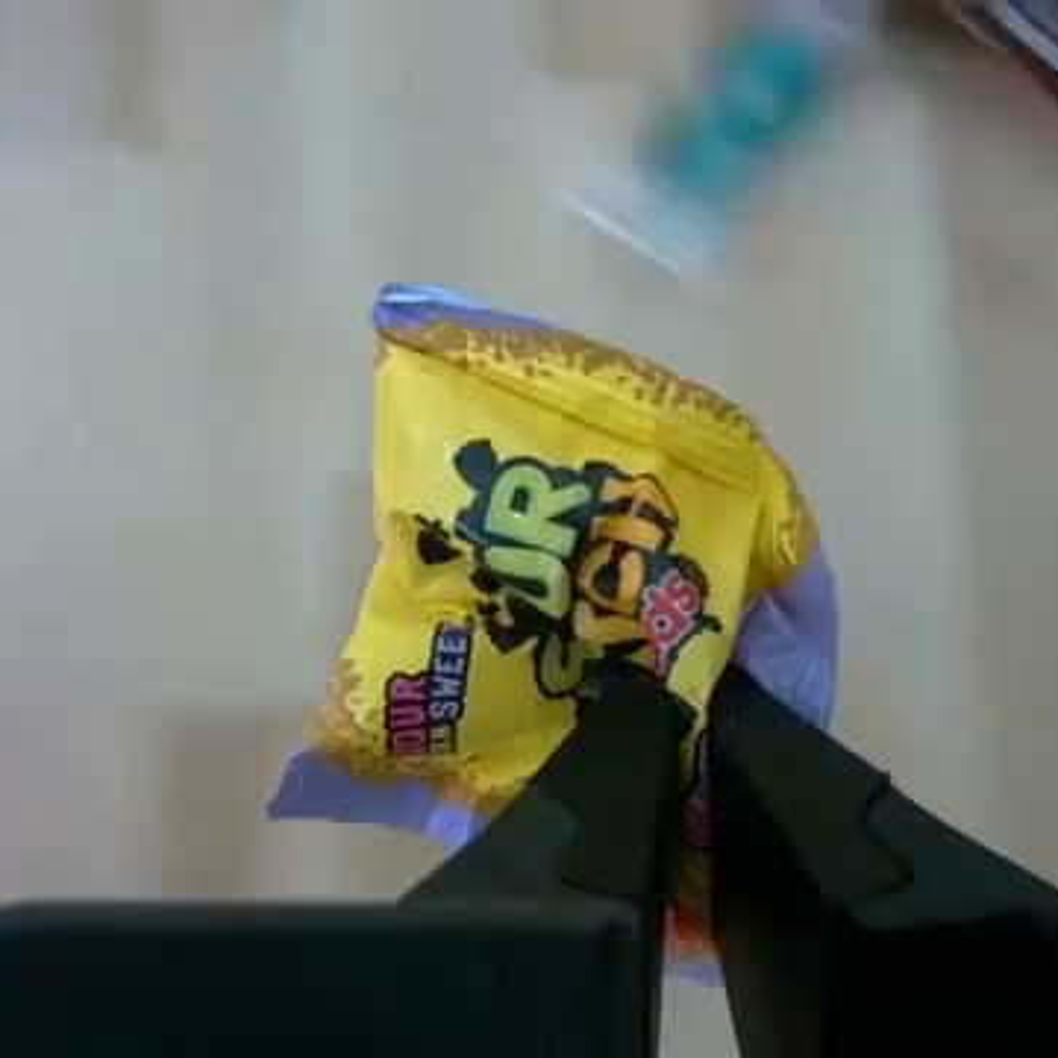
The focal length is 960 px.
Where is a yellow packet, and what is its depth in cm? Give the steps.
Position in the image: (559, 574)
Edge pixels: (373, 557), (833, 652)
Span in the image = sqrt((833 - 373)^2 + (652 - 557)^2) = 470 px
True span: about 5.3 cm
Depth = focal length * true span / span in the image = 960 * 5.3 / 470 = 10.8 cm
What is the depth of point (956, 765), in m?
0.202
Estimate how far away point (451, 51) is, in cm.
21.7
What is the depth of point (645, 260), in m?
0.212
